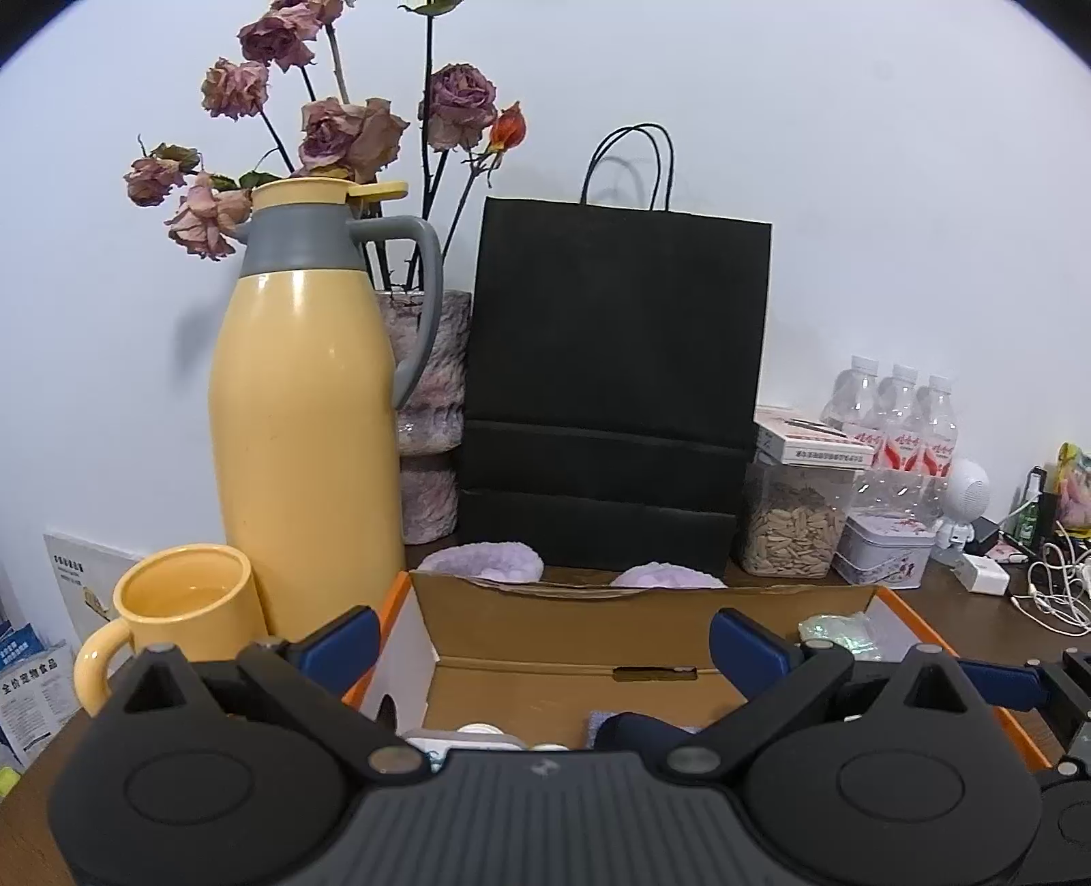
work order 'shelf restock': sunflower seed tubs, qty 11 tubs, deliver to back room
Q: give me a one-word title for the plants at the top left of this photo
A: roses
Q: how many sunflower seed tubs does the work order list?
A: 11 tubs
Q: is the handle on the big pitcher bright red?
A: no, the pitcher's handle is grey.
Q: Am I right that the black paper bag at pixel (x=614, y=382) is wider than 0.4 metres?
A: no
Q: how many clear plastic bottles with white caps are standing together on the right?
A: there are three of them.
